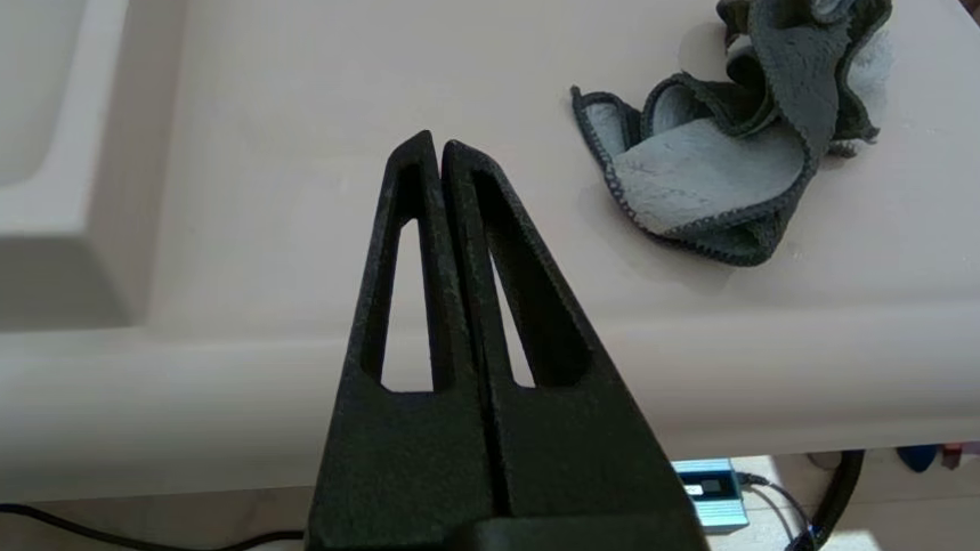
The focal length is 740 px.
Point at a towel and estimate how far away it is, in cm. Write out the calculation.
Location: (743, 121)
Opposite edges: (617, 206), (882, 43)
Apparent size = √((882 - 617)² + (206 - 43)²) = 311 px
True size ≈ 12.4 cm
Distance from the camera = focal length × true size / apparent size = 740 × 12.4 / 311 = 29.5 cm
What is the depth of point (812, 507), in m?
0.930
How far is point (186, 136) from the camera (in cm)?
29.7
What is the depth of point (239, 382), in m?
0.234
